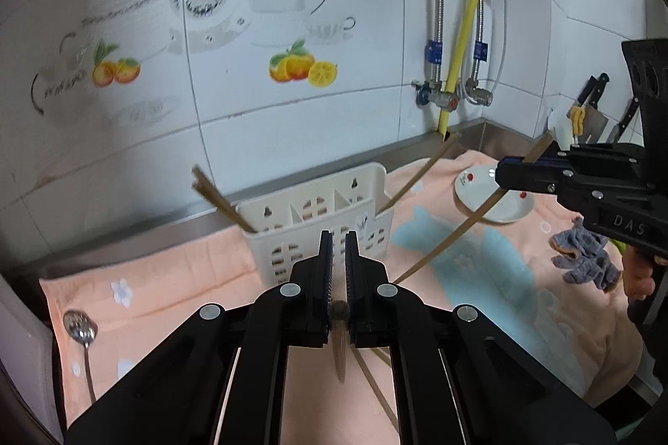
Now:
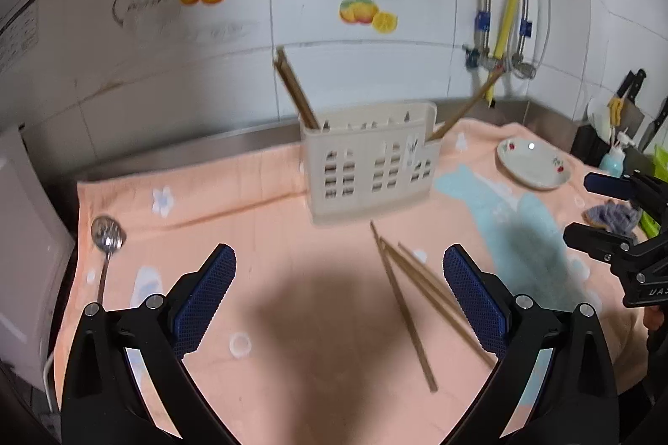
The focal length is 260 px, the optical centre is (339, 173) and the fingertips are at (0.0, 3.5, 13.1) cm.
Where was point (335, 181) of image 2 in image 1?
[285, 270]
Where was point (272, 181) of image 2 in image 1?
[223, 264]
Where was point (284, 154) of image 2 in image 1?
[230, 237]
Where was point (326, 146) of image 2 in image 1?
[270, 244]
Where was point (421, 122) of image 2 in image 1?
[369, 200]
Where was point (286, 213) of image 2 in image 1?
[241, 293]
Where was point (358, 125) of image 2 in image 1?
[302, 204]
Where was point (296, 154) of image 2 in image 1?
[241, 236]
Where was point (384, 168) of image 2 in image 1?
[334, 249]
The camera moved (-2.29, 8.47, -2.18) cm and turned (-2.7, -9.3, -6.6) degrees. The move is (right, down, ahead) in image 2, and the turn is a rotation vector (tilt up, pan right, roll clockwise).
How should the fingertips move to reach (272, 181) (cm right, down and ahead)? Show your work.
Same point in image 1: (223, 264)
Lens distortion: too large to triangulate
Depth ~ 37.6 cm
Right of the camera ~ -9.9 cm
Down from the camera ~ 1.1 cm
Offset = (right, down, depth) - fingertips = (-9.9, 1.1, 37.6) - (0.0, 3.5, 13.1) = (-9.9, -2.4, 24.5) cm
Is that point where the fingertips would close? no
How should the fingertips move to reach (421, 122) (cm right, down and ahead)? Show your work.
Same point in image 1: (369, 200)
Lens distortion: small
Corrected for the turn = (369, 200) rotated by (2.7, 9.3, 6.6) degrees = (410, 194)
Disparity in y = 194 - 122 = 72 px
Pixels from centre = 194 - 173 = 21 px
Depth = (focal length * move down - pixels from centre * move ahead) / disparity = (260 * 8.47 - 21 * (-2.18)) / 72 = (2202.2 - (-45.78)) / 72 = 2247.98 / 72 = 31.2 cm
Right of the camera ~ 10.4 cm
Down from the camera ~ -6.4 cm
Offset = (right, down, depth) - fingertips = (10.4, -6.4, 31.2) - (0.0, 3.5, 13.1) = (10.4, -9.9, 18.1) cm
Is that point where the fingertips would close? no
